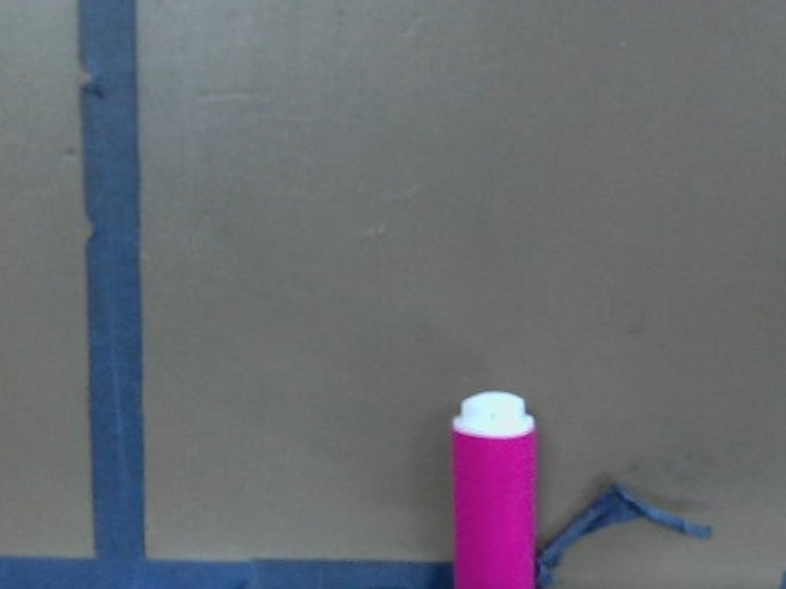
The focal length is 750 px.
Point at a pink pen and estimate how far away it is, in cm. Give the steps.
Location: (493, 431)
Edges: (454, 584), (532, 584)
Apparent span = 532 - 454 = 78 px
Actual span: about 1.5 cm
Distance from the camera = focal length * actual span / apparent span = 750 * 1.5 / 78 = 14.4 cm
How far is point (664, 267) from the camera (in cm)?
14.6
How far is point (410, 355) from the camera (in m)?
0.147
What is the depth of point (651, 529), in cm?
15.5
